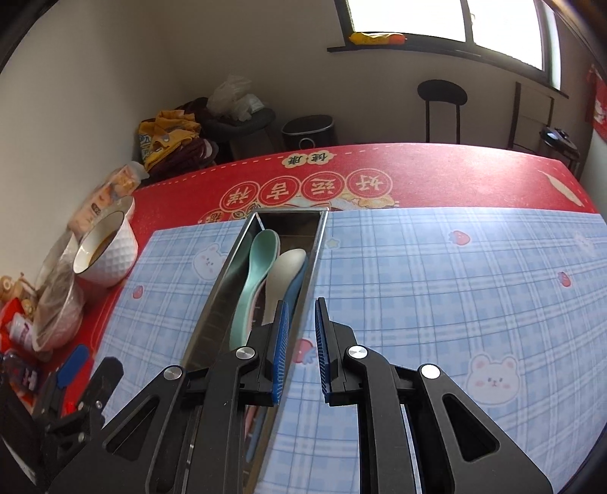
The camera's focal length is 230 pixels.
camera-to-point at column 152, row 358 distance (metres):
0.220
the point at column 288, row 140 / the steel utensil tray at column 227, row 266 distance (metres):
0.853
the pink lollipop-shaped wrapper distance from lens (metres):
not in this picture
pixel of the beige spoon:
column 282, row 274
